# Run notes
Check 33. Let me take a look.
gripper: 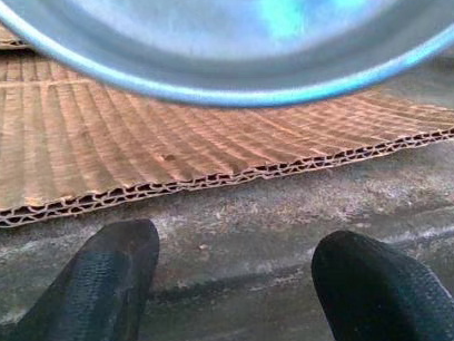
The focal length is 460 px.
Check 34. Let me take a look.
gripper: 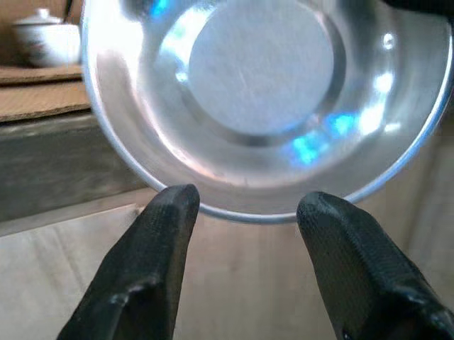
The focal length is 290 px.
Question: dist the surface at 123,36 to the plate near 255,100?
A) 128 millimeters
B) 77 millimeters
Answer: B) 77 millimeters

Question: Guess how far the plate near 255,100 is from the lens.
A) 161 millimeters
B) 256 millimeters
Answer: A) 161 millimeters

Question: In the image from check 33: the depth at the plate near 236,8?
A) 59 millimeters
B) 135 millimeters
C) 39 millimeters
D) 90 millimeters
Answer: B) 135 millimeters

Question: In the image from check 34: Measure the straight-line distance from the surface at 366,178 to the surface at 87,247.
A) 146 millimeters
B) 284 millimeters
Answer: B) 284 millimeters

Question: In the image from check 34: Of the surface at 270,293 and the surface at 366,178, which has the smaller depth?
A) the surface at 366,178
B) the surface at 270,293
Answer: A) the surface at 366,178

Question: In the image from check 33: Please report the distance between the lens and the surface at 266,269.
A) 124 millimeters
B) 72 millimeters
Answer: A) 124 millimeters

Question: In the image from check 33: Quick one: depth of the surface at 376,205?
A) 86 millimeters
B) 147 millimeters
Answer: B) 147 millimeters

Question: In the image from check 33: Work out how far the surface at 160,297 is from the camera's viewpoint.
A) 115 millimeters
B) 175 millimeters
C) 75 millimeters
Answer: A) 115 millimeters

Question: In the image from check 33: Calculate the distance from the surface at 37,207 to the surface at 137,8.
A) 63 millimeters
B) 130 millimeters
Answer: A) 63 millimeters

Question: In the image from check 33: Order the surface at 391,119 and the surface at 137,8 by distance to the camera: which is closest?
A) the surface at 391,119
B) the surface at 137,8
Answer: B) the surface at 137,8

